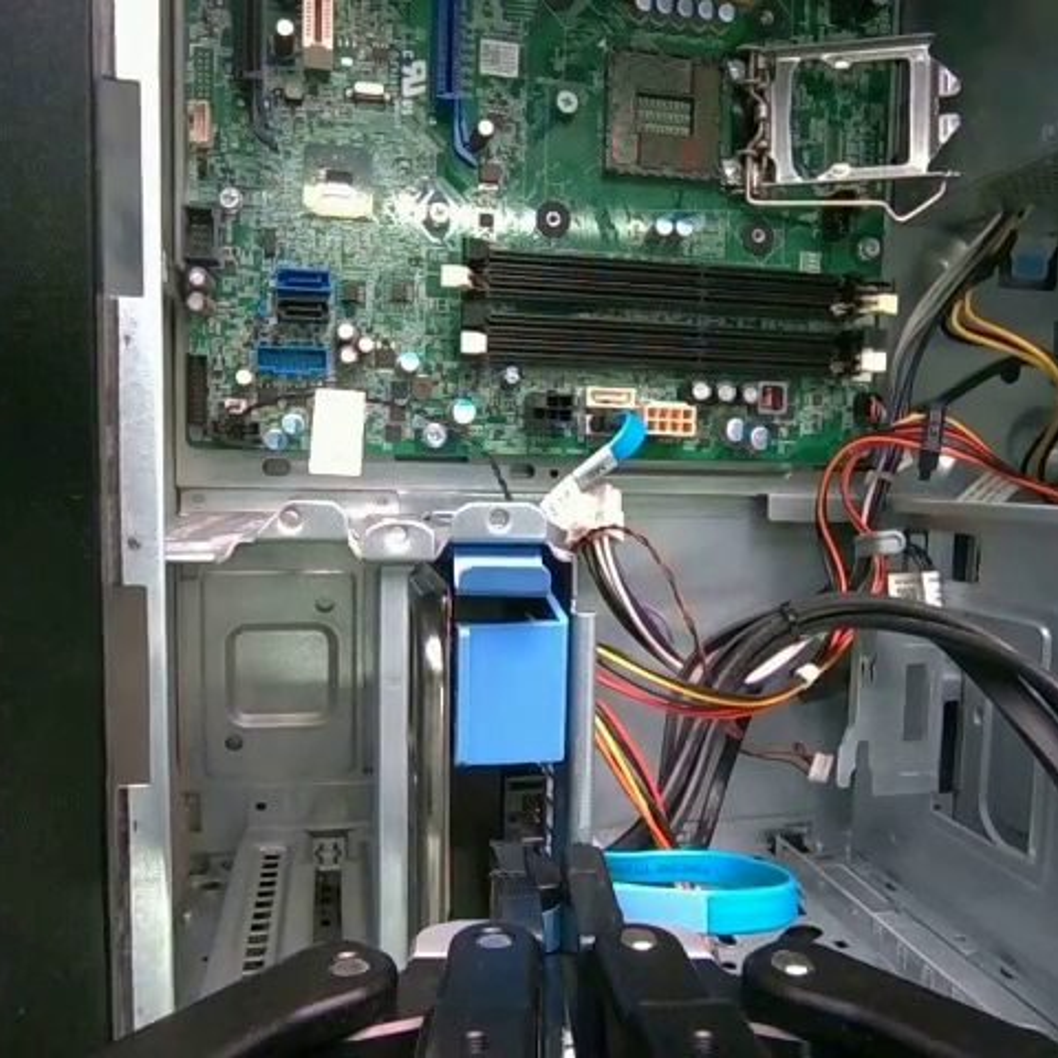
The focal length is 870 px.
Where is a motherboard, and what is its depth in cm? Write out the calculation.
Location: (459, 210)
Edges: (179, 226), (882, 232)
Size in pixels = sqrt((882 - 179)^2 + (232 - 226)^2) = 703 px
Actual size ≈ 24.7 cm
Depth = focal length * actual size / size in pixels = 870 * 24.7 / 703 = 30.6 cm
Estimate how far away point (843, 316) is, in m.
0.314
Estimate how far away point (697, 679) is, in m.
0.284
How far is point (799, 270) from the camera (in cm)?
31.7
